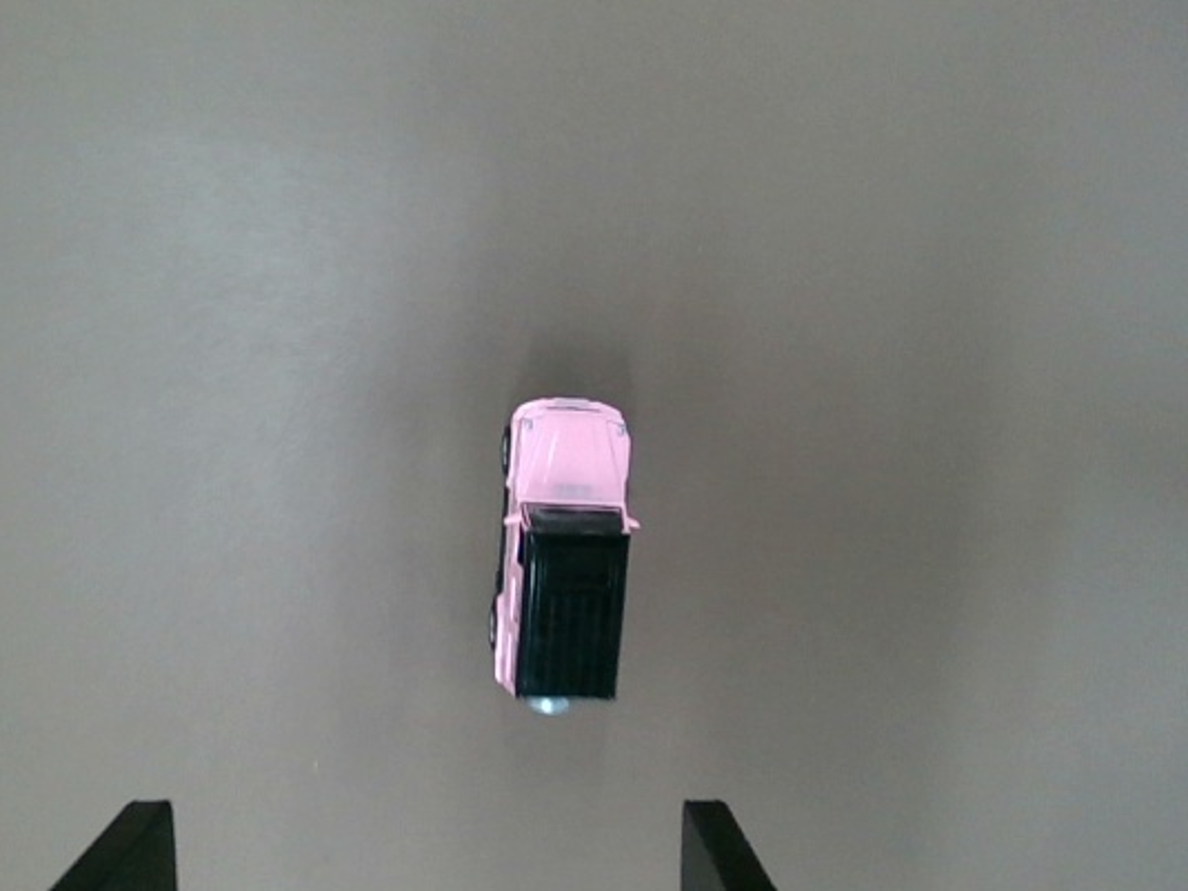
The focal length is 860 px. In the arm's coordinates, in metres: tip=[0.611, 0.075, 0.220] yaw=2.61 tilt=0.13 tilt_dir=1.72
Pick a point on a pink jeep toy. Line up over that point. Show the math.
Pink jeep toy: at (558, 605)
Spot straight below the gripper: (420, 539)
Error right in the picture ≈ 0.054 m
Error up in the picture ≈ -0.017 m
Picture right, in the arm's axes = (cos(yaw), sin(yaw)) = (cos(2.61), sin(2.61)) = (-0.862, 0.507)
Picture up, in the arm's axes = (-sin(yaw), cos(yaw)) = (-0.507, -0.862)
Move = error right * picture right + error up * picture up = 0.054 * (-0.862, 0.507) + (-0.017) * (-0.507, -0.862) = (-0.038, 0.042) m
New position = tip + move = (0.611, 0.075) + (-0.038, 0.042) = (0.573, 0.117) m
Length of the move = sqrt((-0.038)^2 + 0.042^2) = 0.057 m
Lined up before the move (within 0.02 m)? 0.057 >= 0.02, so no
